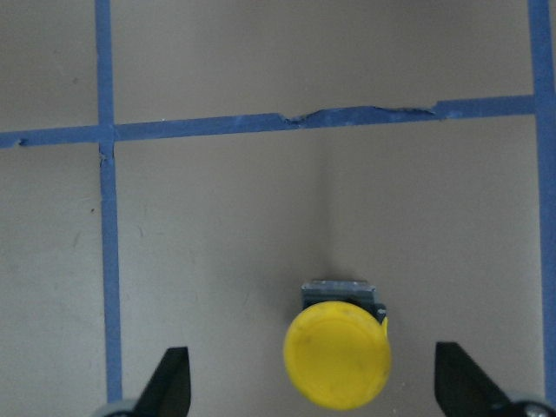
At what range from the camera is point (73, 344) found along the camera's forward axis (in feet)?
0.81

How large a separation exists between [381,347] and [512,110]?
5.35 inches

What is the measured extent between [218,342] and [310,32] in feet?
0.59

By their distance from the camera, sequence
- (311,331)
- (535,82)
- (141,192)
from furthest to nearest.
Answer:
(141,192) → (535,82) → (311,331)

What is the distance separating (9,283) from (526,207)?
0.995 ft

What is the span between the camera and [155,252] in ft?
0.78

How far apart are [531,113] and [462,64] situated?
0.139 ft

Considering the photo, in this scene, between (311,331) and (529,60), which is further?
(529,60)

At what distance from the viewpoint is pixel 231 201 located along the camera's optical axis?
0.23 m

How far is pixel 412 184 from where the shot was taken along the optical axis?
0.21 meters

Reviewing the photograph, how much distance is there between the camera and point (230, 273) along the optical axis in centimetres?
23.0

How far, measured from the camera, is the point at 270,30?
8.83 inches

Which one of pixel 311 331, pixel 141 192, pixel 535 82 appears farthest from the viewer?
pixel 141 192

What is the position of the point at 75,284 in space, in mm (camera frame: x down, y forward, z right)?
(45, 245, -124)

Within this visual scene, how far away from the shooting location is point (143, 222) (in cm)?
23.8

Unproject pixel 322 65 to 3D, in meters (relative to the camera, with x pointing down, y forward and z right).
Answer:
(-0.079, 0.220, 0.024)

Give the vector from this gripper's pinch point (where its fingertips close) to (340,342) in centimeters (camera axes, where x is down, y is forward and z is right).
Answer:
(0.1, 1.9, 1.5)

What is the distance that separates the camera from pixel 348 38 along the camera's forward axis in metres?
0.22

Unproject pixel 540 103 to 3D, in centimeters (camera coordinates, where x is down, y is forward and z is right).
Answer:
(-5.4, 20.3, 13.2)

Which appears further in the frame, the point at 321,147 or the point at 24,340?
the point at 24,340

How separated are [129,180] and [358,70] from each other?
0.14 meters

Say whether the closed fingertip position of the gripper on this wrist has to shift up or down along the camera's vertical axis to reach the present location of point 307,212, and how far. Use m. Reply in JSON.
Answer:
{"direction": "up", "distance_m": 0.056}

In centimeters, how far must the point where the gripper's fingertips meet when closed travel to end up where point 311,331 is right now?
2.3

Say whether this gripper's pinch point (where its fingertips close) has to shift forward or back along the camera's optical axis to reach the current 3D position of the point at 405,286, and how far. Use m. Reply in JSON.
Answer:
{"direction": "forward", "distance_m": 0.055}

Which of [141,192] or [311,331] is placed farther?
[141,192]

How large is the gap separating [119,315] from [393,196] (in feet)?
0.57

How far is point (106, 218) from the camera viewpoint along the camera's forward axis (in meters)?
0.24
